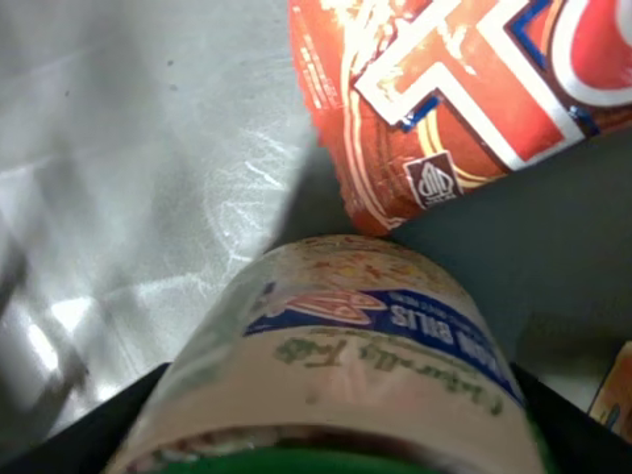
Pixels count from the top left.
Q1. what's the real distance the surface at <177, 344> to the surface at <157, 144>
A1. 0.055 metres.

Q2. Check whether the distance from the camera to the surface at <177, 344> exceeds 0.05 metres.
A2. Yep.

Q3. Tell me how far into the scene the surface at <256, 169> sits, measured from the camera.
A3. 0.099 metres.

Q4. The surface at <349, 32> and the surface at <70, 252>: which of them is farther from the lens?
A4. The surface at <70, 252>.

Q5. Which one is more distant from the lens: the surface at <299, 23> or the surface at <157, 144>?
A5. The surface at <157, 144>.

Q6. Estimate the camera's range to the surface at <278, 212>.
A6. 0.102 metres.

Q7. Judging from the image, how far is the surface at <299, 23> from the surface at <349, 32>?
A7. 0.012 metres.

